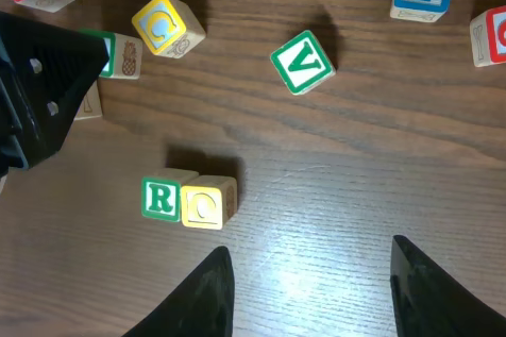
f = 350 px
Q: If the yellow-faced cube at (x=167, y=23) were nudged slightly to the right from the camera's view, would the yellow-faced cube at (x=167, y=23) and the green block at (x=301, y=61) end up closer together or further apart?
A: closer together
Q: When the yellow-faced cube at (x=167, y=23) and the green block at (x=301, y=61) are slid together sideways, which edge of the yellow-faced cube at (x=167, y=23) makes contact, right or left?
A: right
